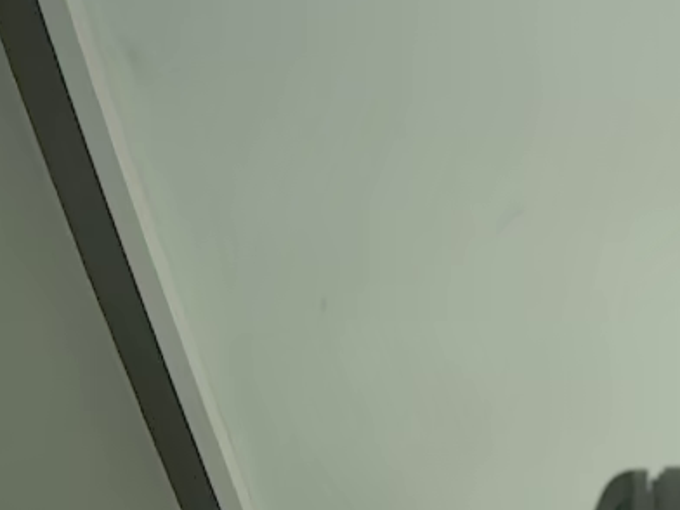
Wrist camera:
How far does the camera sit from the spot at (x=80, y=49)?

around 74.8 cm

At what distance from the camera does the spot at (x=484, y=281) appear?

around 70.6 cm

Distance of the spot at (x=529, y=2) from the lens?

around 62.6 cm

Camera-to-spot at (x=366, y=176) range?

around 71.2 cm

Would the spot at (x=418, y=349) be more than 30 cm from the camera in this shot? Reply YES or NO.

YES

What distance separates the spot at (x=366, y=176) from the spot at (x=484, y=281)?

around 12.0 cm

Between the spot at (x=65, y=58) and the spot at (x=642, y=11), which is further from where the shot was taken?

the spot at (x=65, y=58)

